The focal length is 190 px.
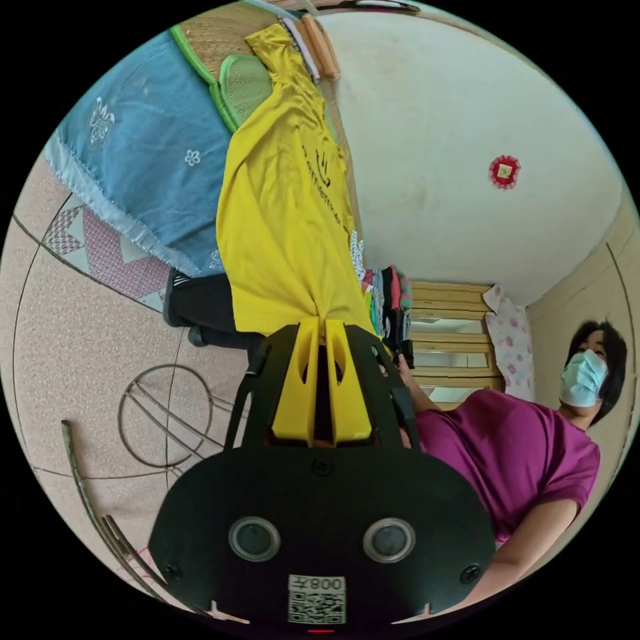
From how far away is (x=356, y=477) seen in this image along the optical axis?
44mm

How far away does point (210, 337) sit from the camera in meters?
0.835

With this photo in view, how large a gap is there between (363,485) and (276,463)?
0.027m

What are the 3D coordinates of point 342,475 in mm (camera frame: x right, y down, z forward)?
(5, 44, 45)

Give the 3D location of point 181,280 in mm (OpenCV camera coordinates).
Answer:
(-527, -171, 561)

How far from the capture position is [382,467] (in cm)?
4.6

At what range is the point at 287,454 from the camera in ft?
0.165

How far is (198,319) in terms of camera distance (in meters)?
0.564

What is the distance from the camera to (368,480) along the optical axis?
0.043 m

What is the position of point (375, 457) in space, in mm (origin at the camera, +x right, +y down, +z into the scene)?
(16, 41, 49)

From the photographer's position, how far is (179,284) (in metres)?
0.564

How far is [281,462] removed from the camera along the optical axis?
0.048m

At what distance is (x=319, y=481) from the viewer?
0.044 m
